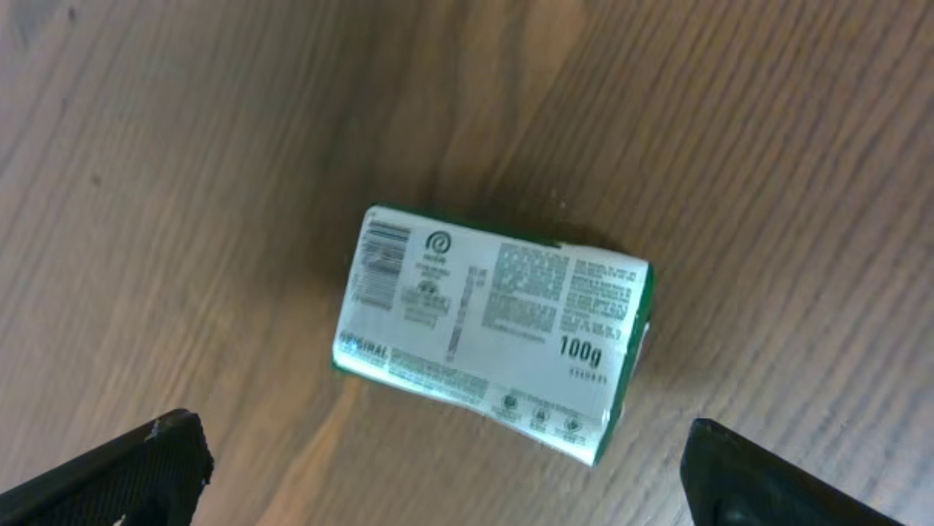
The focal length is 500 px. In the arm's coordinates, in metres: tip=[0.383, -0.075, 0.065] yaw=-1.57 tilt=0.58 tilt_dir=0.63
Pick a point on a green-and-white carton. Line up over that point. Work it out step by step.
Green-and-white carton: pixel (495, 320)
Spot straight below the gripper: (498, 406)
Error right in the image ≈ -0.001 m
Error up in the image ≈ 0.023 m
Image right, in the arm's axes = (cos(yaw), sin(yaw)) = (cos(-1.57), sin(-1.57)) = (0.001, -1.000)
Image up, in the arm's axes = (-sin(yaw), cos(yaw)) = (1.000, 0.001)
Move = error right × image right + error up × image up = -0.001 × (0.001, -1.000) + 0.023 × (1.000, 0.001) = (0.023, 0.001) m
Target = tip + move = (0.383, -0.075) + (0.023, 0.001) = (0.406, -0.074) m
Length of the move = √(0.023² + 0.001²) = 0.023 m
Lined up before the move (within 0.02 m)? 0.023 ≥ 0.02, so no
